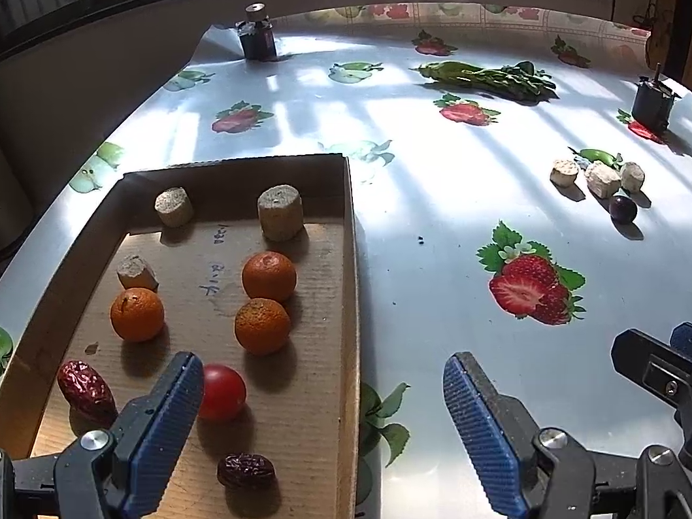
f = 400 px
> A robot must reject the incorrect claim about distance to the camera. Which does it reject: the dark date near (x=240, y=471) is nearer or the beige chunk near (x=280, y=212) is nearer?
the beige chunk is nearer
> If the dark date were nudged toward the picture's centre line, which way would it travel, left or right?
right
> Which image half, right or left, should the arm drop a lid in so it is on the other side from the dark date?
right
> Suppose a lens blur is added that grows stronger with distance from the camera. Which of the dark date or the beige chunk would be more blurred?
the beige chunk
